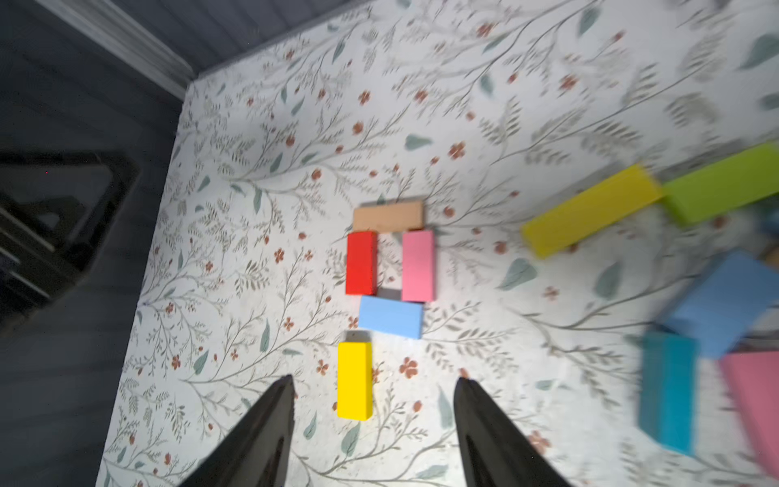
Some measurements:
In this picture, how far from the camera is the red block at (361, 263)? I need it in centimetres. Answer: 27.8 centimetres
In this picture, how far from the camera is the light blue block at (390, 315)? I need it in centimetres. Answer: 25.2 centimetres
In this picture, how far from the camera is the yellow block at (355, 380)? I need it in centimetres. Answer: 25.2 centimetres
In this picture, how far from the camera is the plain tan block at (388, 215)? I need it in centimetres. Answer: 27.9 centimetres
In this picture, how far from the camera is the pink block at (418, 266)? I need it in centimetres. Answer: 25.3 centimetres
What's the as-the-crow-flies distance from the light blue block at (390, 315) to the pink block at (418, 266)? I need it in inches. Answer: 2.0 inches
